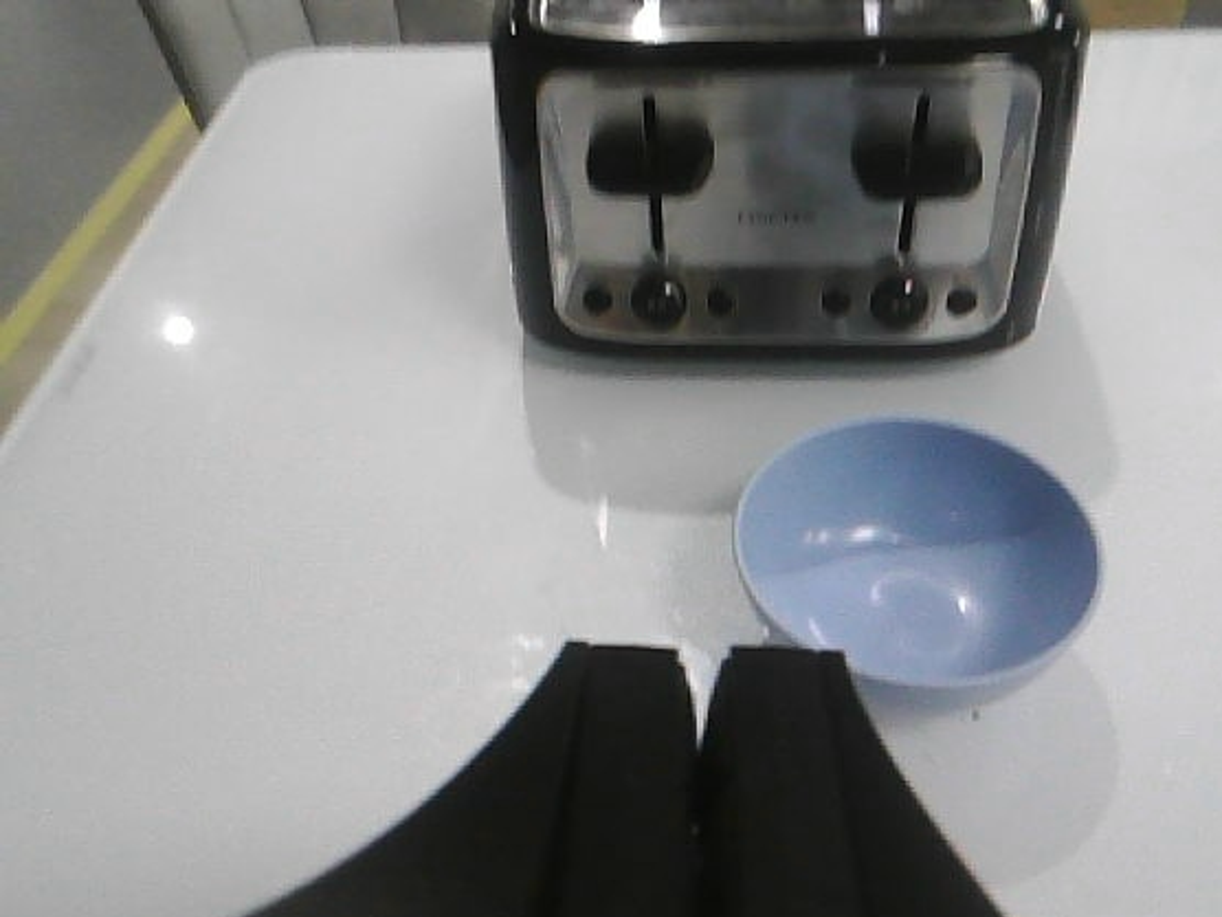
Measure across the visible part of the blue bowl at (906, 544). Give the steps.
Real size ~ 13.2 cm
Edges: (737, 554), (1097, 554)
Size in pixels = 1097 - 737 = 360 px
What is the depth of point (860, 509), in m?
0.459
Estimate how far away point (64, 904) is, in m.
0.366
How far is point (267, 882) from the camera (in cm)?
37.0
